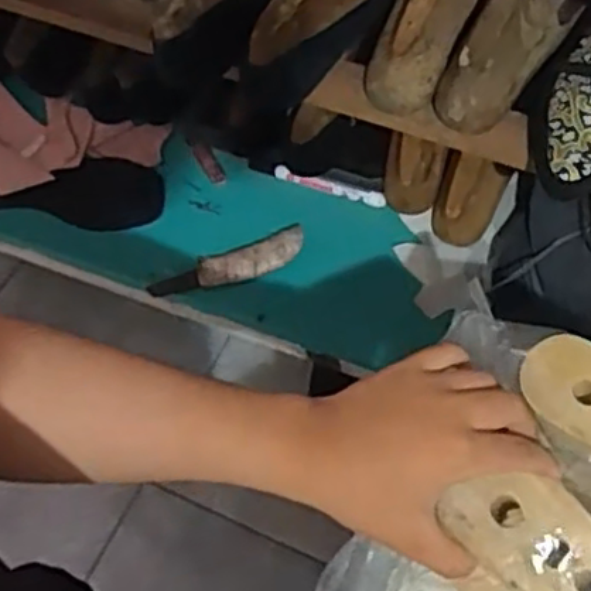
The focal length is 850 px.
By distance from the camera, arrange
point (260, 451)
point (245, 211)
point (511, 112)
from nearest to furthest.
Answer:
point (260, 451) < point (511, 112) < point (245, 211)

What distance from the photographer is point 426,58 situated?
625mm

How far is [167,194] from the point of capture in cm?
87.6

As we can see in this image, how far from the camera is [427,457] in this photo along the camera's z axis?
0.424 metres

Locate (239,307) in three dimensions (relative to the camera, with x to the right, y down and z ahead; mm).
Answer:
(-50, 9, 817)

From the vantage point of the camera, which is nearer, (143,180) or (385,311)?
(385,311)

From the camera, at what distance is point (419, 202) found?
0.821 meters

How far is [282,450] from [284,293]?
1.320 feet

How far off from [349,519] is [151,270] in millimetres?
458

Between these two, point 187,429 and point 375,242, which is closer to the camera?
point 187,429

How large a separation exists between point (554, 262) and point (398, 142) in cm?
18.4

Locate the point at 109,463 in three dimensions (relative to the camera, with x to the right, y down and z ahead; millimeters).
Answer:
(-86, 77, 435)

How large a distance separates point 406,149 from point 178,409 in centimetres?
43.0

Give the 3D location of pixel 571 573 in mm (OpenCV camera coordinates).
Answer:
(144, 143, 451)

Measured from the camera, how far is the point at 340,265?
836 mm

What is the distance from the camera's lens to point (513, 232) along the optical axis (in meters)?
0.793

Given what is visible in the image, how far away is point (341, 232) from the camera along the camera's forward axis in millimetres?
849

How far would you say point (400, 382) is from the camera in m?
0.460

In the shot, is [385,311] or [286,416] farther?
[385,311]

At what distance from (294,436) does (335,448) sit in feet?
0.071

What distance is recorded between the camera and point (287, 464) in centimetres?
43.2

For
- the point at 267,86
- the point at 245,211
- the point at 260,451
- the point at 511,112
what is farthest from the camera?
the point at 245,211

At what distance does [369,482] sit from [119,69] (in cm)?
56.3
